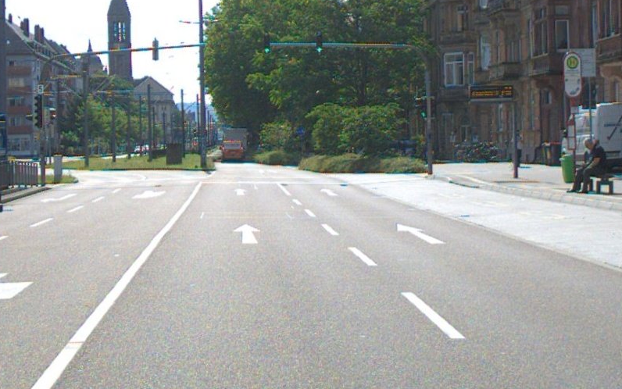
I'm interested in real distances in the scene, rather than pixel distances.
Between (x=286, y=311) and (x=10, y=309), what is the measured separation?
2700 mm

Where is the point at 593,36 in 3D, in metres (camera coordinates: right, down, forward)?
(11.63, -6.25, 52.31)

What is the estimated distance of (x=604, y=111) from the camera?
48974 mm

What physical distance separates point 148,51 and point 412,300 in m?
43.7

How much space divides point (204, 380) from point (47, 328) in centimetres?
288

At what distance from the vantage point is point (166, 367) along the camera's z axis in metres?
8.72

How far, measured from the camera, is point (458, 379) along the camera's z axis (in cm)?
844

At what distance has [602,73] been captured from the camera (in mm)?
52516

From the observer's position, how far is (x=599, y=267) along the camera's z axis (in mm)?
15791

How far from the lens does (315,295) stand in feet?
42.3

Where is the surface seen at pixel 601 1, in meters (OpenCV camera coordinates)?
(11.83, -7.49, 51.61)

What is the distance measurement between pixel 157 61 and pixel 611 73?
63.6 feet

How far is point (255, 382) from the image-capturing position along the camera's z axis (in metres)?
8.24

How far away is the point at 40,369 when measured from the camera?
875 centimetres

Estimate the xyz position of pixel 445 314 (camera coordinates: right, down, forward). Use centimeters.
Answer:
(120, 103, 1147)

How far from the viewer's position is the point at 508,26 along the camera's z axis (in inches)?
2888
